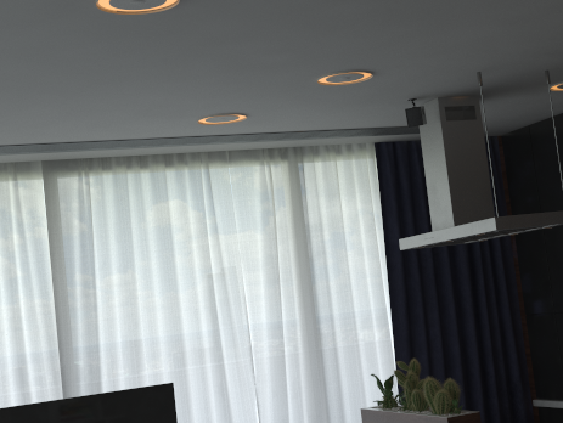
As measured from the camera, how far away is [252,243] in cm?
664

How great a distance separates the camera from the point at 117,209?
21.0 ft

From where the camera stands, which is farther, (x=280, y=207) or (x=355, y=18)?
(x=280, y=207)

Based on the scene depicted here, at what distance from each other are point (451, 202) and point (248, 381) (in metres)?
1.84

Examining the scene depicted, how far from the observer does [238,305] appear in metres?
6.57

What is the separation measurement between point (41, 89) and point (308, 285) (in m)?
2.70

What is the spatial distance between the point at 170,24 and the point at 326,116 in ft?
7.11

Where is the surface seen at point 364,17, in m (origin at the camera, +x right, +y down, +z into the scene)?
(0.29, -0.69, 3.81)

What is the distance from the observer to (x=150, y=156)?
21.4 ft

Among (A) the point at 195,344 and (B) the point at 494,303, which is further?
(B) the point at 494,303

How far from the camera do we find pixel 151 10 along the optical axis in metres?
3.47

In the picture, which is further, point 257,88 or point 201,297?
point 201,297

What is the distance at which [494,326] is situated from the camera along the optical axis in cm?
707

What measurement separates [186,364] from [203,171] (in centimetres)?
115

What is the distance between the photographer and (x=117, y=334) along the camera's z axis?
637cm

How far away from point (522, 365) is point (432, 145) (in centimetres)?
220

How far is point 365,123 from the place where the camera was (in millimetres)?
6117

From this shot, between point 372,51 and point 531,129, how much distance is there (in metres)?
2.79

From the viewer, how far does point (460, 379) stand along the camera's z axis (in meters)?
6.89

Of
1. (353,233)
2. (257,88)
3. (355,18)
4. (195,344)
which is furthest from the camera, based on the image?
(353,233)

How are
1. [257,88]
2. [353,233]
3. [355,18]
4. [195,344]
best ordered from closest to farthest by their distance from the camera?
[355,18] < [257,88] < [195,344] < [353,233]

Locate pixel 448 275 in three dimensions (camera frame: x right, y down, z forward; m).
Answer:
(1.09, 0.42, 6.96)

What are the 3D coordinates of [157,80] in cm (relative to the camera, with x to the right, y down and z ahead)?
(-50, -54, 449)
